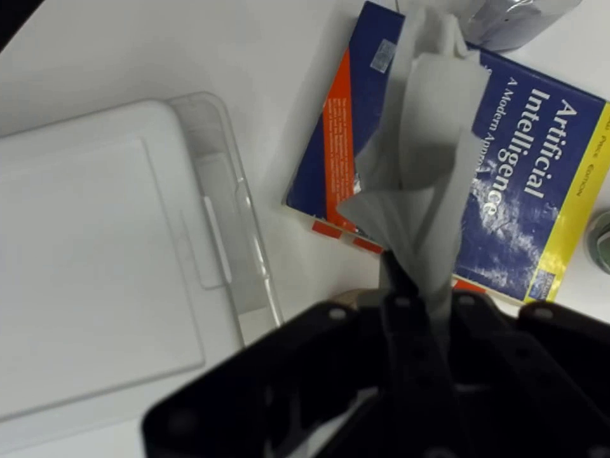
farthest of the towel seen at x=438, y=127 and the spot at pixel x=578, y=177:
The spot at pixel x=578, y=177.
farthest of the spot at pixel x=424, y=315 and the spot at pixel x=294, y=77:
The spot at pixel x=294, y=77.
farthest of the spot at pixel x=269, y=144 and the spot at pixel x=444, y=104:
The spot at pixel x=269, y=144.
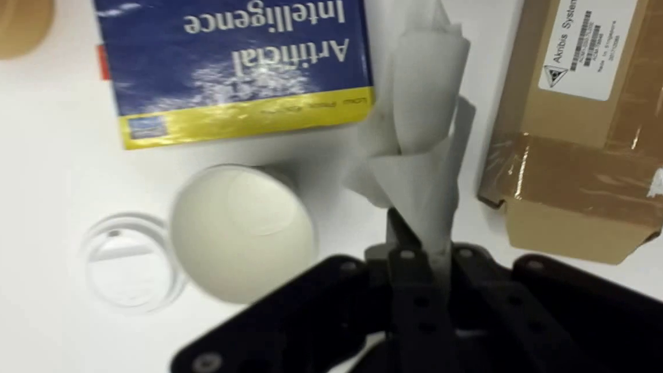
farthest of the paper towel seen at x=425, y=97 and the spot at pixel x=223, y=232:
The spot at pixel x=223, y=232.
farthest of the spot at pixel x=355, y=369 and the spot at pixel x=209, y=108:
The spot at pixel x=209, y=108.
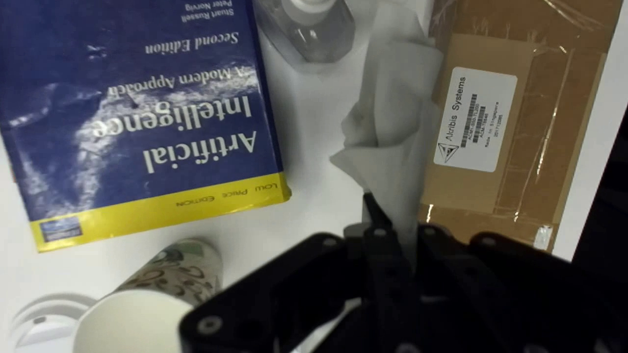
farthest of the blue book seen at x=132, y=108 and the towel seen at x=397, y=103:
The blue book.
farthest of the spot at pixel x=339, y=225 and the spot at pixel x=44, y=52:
The spot at pixel x=339, y=225.
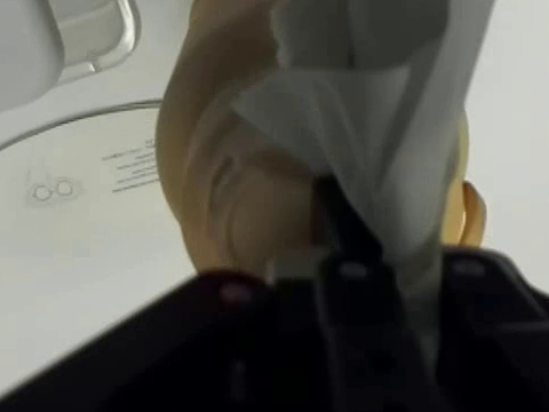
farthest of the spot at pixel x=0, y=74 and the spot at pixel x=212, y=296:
The spot at pixel x=0, y=74.
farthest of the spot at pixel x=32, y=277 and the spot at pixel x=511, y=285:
The spot at pixel x=32, y=277.
